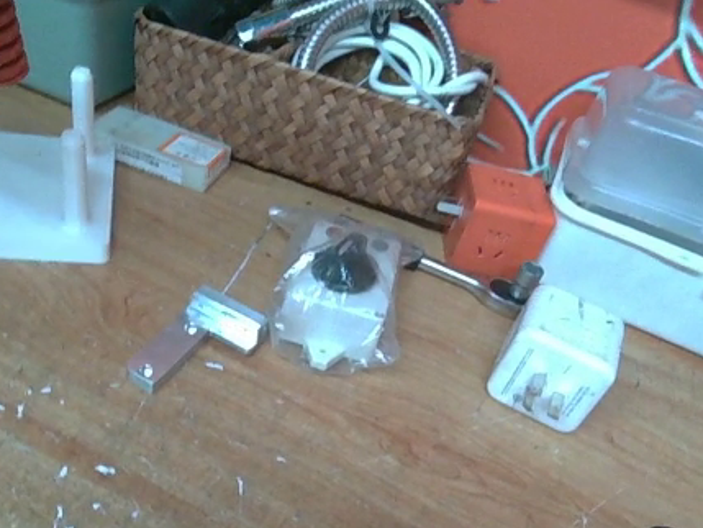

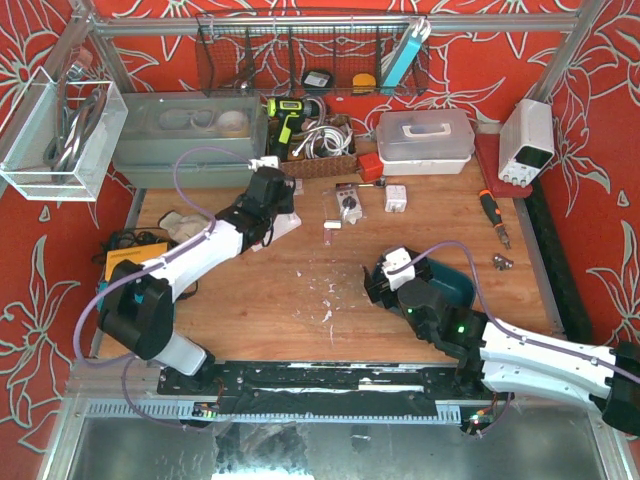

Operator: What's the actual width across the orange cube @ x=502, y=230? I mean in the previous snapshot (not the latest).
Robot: Roughly 6.3 cm
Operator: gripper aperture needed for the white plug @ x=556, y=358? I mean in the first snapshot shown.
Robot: Roughly 5.7 cm
